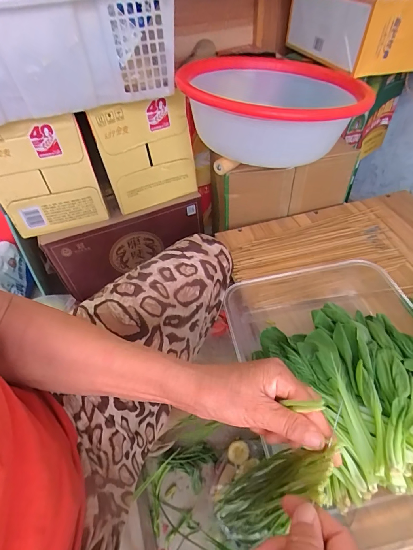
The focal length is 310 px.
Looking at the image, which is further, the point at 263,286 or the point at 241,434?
the point at 241,434

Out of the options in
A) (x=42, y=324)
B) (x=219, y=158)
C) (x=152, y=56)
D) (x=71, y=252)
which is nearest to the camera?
(x=42, y=324)

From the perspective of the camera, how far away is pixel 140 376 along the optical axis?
0.277 meters

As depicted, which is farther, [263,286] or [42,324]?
[263,286]

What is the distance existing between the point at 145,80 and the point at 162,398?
1.755ft

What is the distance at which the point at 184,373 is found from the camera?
0.267m

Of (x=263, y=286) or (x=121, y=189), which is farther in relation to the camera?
(x=121, y=189)

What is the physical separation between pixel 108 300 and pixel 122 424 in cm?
16.3

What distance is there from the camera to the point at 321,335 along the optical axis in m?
0.445

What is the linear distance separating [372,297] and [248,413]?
1.330 ft

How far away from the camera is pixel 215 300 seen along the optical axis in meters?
0.482

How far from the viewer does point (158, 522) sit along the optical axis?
1.904 ft

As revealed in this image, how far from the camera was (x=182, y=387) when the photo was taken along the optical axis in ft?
0.861

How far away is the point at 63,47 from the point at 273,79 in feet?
1.496

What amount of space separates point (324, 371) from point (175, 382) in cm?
23.1

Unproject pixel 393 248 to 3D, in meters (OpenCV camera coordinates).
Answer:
(0.377, -0.054, 0.620)

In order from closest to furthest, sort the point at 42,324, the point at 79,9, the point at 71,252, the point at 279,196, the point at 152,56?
1. the point at 42,324
2. the point at 79,9
3. the point at 152,56
4. the point at 279,196
5. the point at 71,252

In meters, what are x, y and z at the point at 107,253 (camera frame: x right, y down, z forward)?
(-0.258, -0.056, 0.797)

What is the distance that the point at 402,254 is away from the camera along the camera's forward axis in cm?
60.9

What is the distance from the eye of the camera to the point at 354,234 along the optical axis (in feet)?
2.154

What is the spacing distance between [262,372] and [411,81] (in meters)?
1.017

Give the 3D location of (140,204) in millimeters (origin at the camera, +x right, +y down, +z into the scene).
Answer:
(-164, -177, 764)

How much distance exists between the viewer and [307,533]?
0.201 m
